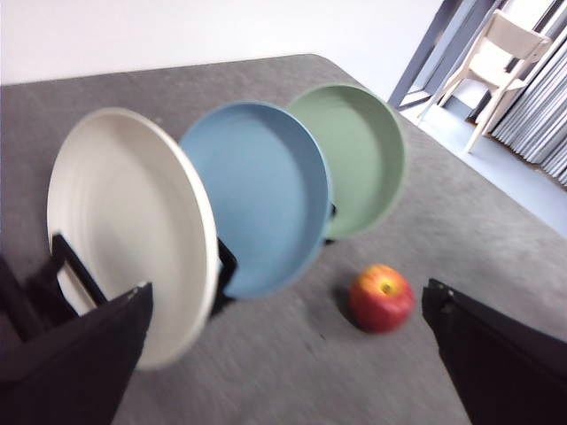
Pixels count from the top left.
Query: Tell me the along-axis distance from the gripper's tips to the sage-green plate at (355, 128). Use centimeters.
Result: 42.8 centimeters.
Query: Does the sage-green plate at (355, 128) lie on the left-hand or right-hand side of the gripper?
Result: Right.
